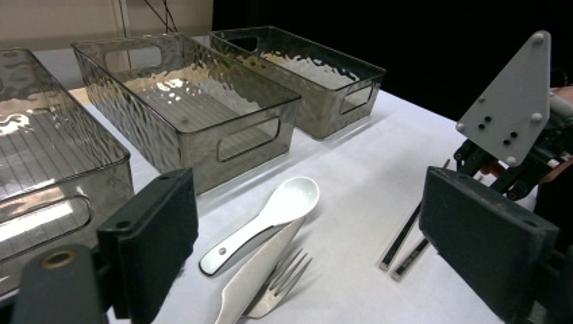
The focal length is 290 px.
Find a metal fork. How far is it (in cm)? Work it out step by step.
Position in the image: (283, 278)
Edges: (268, 279), (287, 293)
Span in pixels = √((287 − 268)² + (293 − 279)²) = 24 px
Real span ≈ 1.9 cm
Distance = focal length × real span ÷ span in pixels = 290 × 1.9 ÷ 24 = 23.0 cm
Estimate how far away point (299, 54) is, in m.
0.56
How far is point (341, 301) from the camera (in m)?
0.23
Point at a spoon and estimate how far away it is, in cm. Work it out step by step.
Position in the image: (293, 199)
Edges: (200, 261), (315, 184)
Span in pixels = √((315 − 200)² + (261 − 184)²) = 138 px
Real span ≈ 12.9 cm
Distance = focal length × real span ÷ span in pixels = 290 × 12.9 ÷ 138 = 27.1 cm
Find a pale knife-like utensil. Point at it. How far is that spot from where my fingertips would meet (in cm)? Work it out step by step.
Where the fingertips would meet: pixel (311, 181), depth ≈ 11.4 cm
Pale knife-like utensil: pixel (243, 286), depth ≈ 21.2 cm
Ahead = object depth − fingertip depth = 21.2 − 11.4 = 9.8 cm
Right of the fingertips ≈ -4.0 cm
Down from the fingertips ≈ 8.3 cm
Total distance = √(ahead² + right² + down²) = √(9.8² + (-4.0)² + 8.3²) = 13.5 cm
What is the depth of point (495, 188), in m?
0.28
